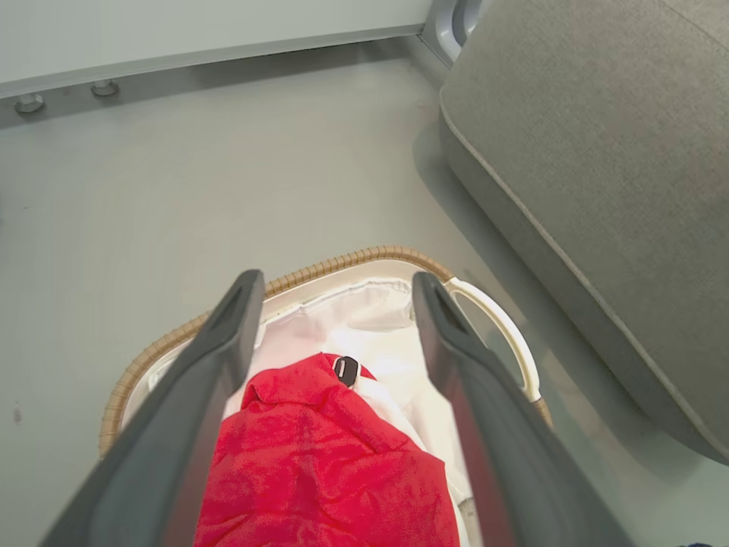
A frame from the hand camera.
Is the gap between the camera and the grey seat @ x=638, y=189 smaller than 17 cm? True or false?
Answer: False.
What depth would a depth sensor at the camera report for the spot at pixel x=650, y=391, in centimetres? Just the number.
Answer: 42.6
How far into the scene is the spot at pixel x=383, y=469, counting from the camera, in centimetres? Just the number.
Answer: 28.2
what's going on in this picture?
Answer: a gripper is held over a lined basket with some fabric inside, sitting on a floor next to a padded piece of furniture.
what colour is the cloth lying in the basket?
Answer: it's bright red, with some white beside it.
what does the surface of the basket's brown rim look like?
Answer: ridged, like it's wrapped in cord
